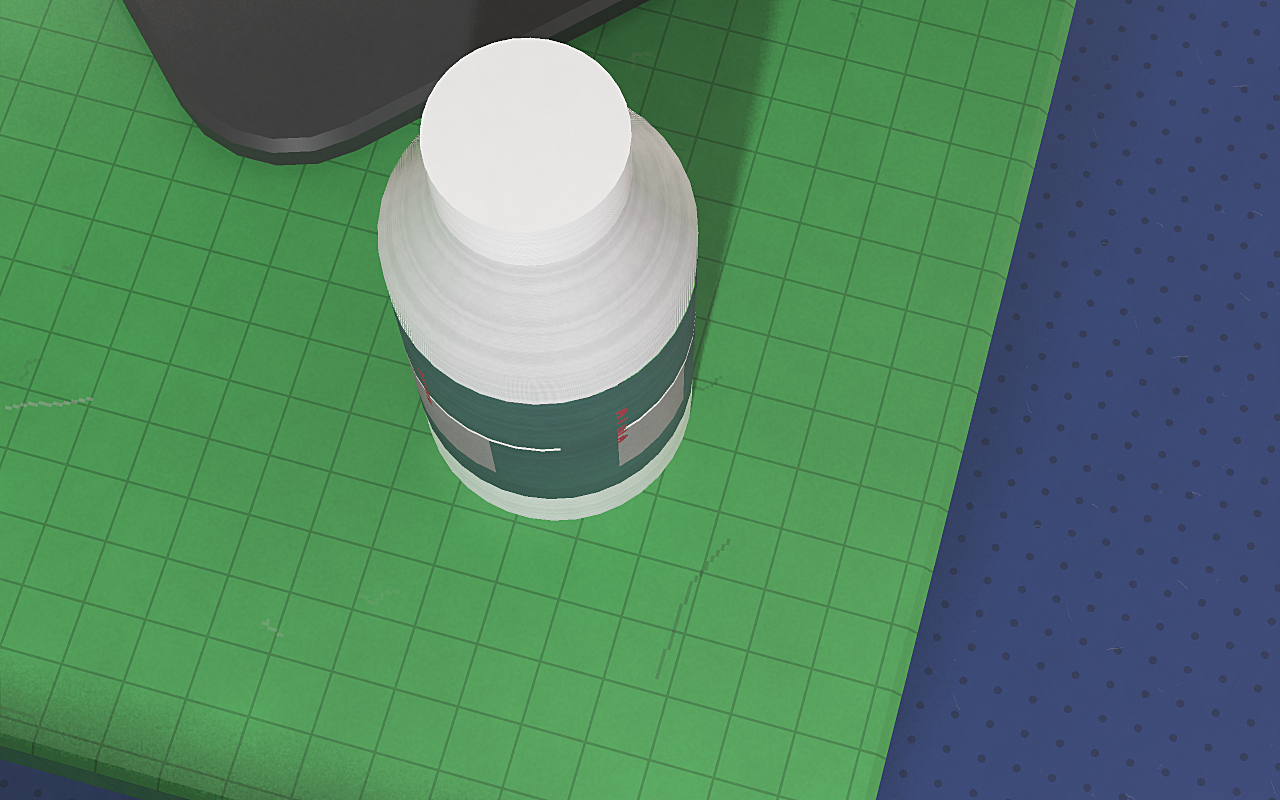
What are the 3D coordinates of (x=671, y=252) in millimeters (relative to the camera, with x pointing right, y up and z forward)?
(5, 22, 370)

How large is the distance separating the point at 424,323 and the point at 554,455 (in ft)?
0.153

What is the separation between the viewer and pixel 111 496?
0.449m

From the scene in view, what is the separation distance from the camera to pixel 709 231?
465 mm

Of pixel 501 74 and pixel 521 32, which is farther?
pixel 521 32

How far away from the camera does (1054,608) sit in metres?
1.161

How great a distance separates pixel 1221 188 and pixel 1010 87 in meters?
0.787

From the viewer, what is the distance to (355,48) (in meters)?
0.466

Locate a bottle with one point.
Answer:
[544,281]

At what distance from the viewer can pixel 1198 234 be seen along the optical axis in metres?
1.219

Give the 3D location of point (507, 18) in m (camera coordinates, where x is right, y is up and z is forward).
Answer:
(-0.026, 0.074, 0.468)

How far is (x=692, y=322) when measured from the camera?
15.81 inches

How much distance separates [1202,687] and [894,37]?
2.411 ft

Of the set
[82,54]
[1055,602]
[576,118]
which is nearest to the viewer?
[576,118]

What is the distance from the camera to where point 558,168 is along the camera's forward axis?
0.342 m

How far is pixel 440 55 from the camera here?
1.528 feet

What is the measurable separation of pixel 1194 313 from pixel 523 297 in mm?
898

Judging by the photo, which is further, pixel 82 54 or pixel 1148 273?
pixel 1148 273
